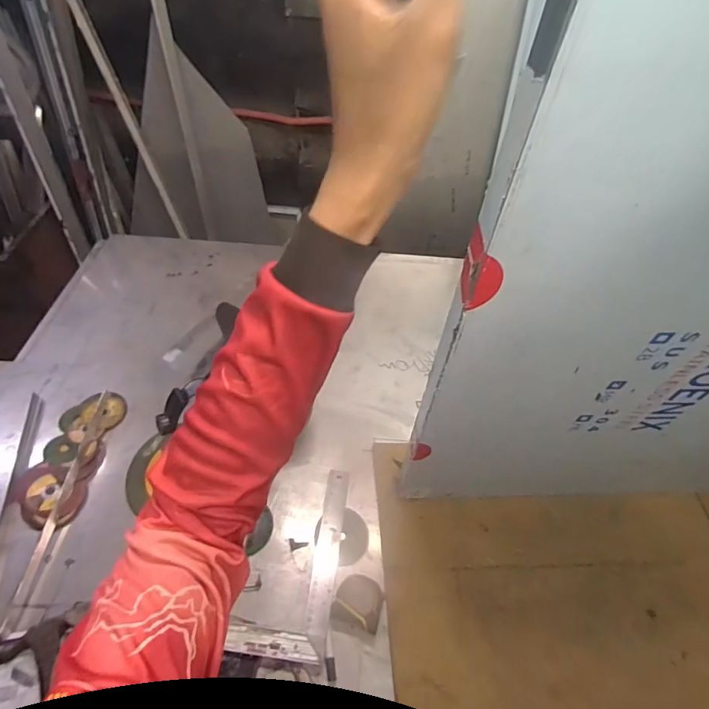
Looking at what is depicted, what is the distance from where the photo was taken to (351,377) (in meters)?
0.997

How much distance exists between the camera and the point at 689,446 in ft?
2.853

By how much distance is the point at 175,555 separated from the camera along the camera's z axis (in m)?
0.274

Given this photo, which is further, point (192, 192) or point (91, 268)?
point (192, 192)

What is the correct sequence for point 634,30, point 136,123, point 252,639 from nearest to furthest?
point 634,30 → point 252,639 → point 136,123

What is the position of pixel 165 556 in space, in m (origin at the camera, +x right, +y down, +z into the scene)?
(-0.114, 0.122, 0.272)

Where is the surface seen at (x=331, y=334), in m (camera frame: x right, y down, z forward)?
(-0.014, -0.012, 0.279)

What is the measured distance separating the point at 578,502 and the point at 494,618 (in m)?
0.250

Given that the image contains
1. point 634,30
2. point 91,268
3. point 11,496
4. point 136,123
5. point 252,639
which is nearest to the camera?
point 634,30

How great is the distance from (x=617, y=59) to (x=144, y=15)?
57.50 inches

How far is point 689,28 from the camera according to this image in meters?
0.225

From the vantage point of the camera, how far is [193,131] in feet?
4.611

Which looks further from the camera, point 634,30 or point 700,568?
point 700,568

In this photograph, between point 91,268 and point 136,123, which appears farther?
point 136,123

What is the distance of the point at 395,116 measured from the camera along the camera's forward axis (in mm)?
204

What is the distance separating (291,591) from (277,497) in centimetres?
15.9

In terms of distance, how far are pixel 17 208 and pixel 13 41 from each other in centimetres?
52.9

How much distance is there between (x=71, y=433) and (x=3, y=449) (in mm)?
123

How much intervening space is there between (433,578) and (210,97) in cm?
146.6

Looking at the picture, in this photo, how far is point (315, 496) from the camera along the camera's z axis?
2.719ft

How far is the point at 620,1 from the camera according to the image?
0.211 m

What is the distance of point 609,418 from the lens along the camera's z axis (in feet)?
1.874

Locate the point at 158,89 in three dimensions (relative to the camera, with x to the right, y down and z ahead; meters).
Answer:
(-0.582, -0.788, 1.327)
